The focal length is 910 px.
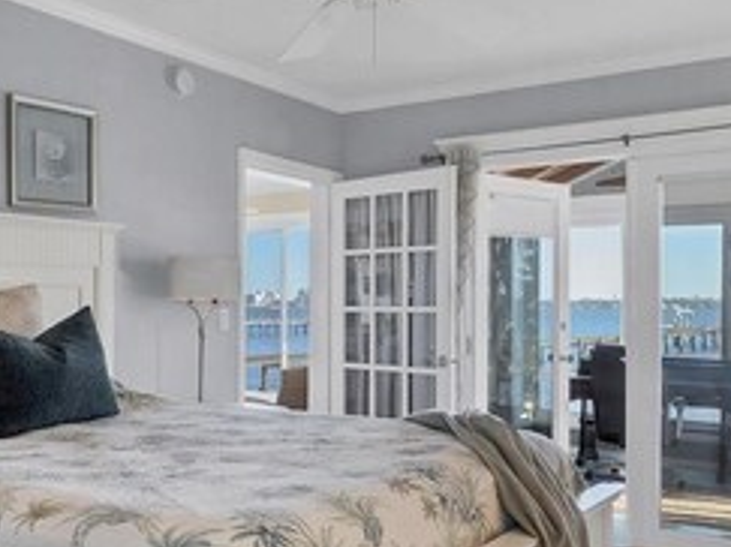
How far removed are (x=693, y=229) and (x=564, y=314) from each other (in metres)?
1.16

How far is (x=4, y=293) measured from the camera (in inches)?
125

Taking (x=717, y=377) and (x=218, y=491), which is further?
(x=717, y=377)

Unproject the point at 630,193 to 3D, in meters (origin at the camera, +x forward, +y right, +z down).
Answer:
(4.95, 1.36, -0.40)

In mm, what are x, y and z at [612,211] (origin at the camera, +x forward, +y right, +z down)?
(6865, 1764, -427)

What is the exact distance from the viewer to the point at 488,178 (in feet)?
17.9

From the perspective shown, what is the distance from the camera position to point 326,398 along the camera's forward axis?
5690mm

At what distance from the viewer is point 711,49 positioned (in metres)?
4.73

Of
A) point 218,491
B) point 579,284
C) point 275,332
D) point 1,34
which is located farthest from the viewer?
point 275,332

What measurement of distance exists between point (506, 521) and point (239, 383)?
2.72 metres

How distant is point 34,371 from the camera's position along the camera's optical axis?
2.79 meters

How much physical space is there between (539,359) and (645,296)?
125 centimetres

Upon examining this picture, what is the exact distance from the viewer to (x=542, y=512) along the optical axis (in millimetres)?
2287

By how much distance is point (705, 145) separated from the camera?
4732mm

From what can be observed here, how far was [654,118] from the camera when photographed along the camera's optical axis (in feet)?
15.9

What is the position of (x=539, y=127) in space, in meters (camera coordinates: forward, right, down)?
(5.20, 0.94, -0.79)

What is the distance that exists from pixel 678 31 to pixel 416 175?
157cm

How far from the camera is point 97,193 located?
4100mm

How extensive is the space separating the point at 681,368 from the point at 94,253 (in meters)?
3.10

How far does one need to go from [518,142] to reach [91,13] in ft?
7.94

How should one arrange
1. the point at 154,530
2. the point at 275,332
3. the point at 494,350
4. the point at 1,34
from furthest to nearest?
1. the point at 275,332
2. the point at 494,350
3. the point at 1,34
4. the point at 154,530

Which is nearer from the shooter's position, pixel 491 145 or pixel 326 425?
pixel 326 425

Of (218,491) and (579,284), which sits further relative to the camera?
(579,284)
